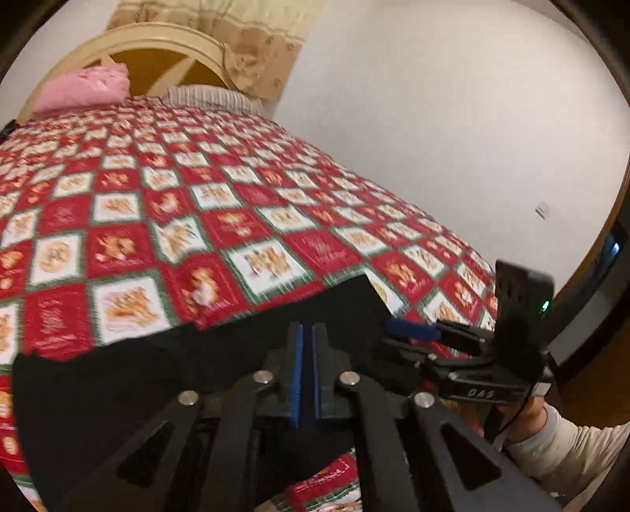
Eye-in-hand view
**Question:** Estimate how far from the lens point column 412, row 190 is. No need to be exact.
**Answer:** It's about 50 inches away.

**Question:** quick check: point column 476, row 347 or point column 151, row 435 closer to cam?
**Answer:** It's point column 151, row 435.

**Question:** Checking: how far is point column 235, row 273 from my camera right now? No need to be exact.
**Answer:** Its depth is about 10 inches.

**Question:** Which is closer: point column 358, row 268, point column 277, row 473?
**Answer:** Point column 277, row 473 is in front.

